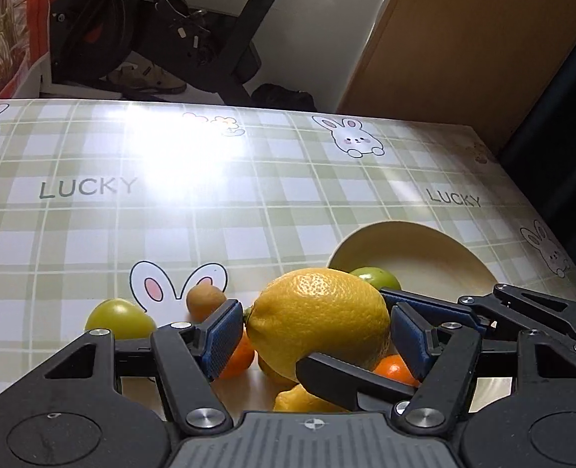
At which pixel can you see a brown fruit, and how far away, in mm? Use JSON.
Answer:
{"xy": [206, 300], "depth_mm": 243}

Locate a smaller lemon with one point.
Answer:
(303,399)

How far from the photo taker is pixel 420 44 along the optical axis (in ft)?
1.737

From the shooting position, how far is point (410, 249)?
0.342 metres

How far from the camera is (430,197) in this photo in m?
0.426

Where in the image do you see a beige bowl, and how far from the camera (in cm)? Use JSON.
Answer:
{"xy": [428, 247], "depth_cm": 34.4}

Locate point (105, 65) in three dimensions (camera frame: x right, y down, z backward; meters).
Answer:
(-0.592, -0.526, -1.001)

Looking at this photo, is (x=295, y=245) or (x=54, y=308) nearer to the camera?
(x=54, y=308)

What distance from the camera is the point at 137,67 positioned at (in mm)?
1119

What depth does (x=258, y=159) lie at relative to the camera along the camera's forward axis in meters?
0.381

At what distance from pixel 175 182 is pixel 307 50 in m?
1.083

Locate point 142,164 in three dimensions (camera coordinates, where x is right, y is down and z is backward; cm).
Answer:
(-13.9, -6.4, -33.3)

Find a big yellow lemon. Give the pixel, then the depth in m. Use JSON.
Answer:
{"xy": [320, 322], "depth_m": 0.147}

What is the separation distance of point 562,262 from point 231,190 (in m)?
0.462

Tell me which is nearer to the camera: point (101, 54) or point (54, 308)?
point (54, 308)

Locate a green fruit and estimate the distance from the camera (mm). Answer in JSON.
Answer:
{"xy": [121, 320], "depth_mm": 195}

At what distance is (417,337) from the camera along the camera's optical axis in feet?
0.350

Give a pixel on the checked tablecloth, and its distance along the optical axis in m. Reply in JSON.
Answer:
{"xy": [74, 223], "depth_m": 0.272}

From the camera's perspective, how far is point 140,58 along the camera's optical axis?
1.116 meters

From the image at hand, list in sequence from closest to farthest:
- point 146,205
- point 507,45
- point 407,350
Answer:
point 407,350
point 146,205
point 507,45

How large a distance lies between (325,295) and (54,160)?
0.981ft

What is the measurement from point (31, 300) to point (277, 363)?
19.2 cm

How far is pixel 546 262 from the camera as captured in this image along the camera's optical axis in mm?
418
